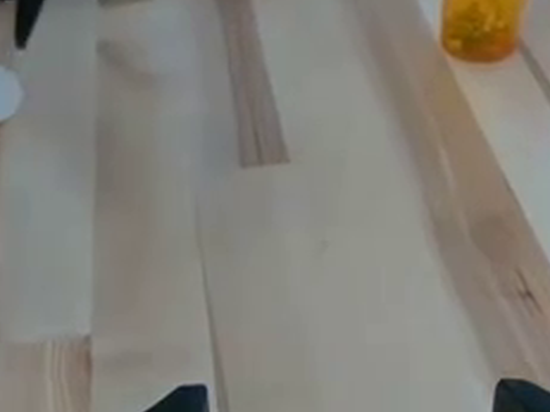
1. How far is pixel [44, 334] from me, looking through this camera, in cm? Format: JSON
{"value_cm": 28.6}
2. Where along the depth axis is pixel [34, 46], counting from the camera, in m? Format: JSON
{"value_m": 0.431}
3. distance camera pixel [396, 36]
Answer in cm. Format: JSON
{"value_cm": 41.8}
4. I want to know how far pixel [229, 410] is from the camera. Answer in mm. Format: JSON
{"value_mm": 257}
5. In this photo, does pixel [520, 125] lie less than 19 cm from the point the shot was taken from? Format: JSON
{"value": false}
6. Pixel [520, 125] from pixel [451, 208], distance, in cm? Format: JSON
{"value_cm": 6.6}
